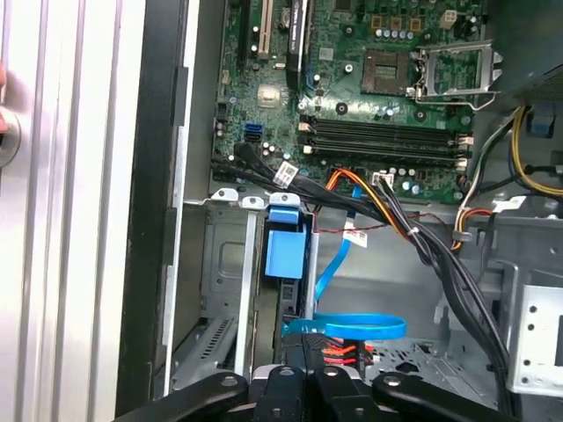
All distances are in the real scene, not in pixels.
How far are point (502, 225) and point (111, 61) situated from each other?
0.398 meters

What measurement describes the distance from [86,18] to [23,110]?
117 mm

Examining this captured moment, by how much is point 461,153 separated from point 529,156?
0.083 m

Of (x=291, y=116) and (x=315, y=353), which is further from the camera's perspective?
(x=291, y=116)

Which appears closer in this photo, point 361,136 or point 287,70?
point 287,70

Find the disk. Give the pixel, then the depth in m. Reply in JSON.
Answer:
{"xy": [286, 251], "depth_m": 0.199}

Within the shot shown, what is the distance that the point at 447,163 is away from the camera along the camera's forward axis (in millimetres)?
315

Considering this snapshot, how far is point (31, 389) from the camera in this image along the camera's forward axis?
37.2 cm

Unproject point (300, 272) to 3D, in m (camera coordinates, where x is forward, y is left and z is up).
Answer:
(0.200, -0.012, -0.033)

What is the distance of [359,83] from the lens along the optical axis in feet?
1.094

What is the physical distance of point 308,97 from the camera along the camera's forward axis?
335 millimetres

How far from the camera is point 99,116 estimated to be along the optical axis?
0.363 metres

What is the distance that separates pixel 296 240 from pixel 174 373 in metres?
0.120

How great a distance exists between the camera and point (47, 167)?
0.366m

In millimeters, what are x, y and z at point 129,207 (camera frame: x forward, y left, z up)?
(185, 80, 4)

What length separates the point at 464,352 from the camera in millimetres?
316

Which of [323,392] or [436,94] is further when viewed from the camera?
[436,94]

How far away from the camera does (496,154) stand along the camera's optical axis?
13.26 inches

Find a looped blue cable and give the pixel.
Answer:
(352,328)
